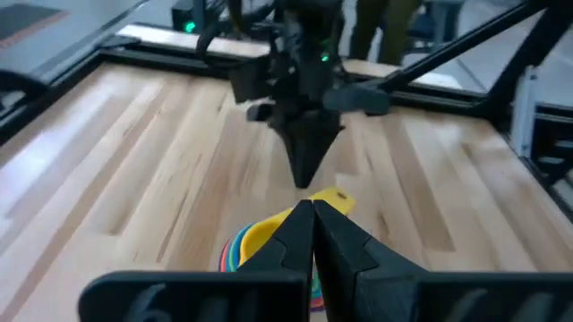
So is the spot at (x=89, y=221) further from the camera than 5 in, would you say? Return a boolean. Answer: true
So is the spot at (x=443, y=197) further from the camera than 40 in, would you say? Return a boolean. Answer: false
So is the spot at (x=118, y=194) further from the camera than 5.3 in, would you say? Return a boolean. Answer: true
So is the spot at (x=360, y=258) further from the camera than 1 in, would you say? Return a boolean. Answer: true
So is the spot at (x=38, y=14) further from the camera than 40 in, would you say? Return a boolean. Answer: true
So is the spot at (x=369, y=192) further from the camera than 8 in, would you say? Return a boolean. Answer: true
